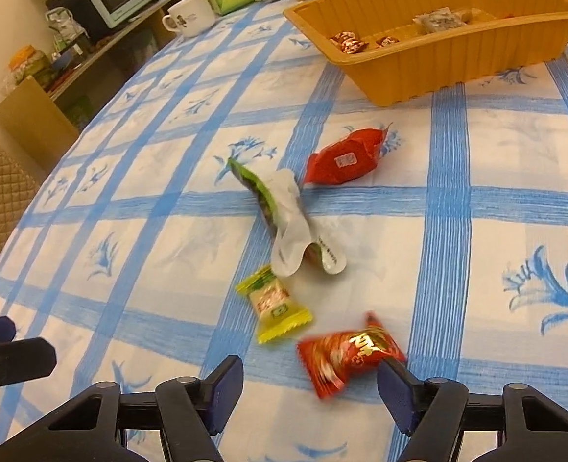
- closer one (the tray at column 466, row 59, the spot at column 280, row 343): the spot at column 280, row 343
- the spot at column 34, row 307 depth (from camera): 33 cm
- the spot at column 53, row 394 compared to the spot at column 284, row 389, nearer: the spot at column 284, row 389
- nearest pick (the spot at column 504, row 70, the spot at column 484, row 314): the spot at column 484, row 314
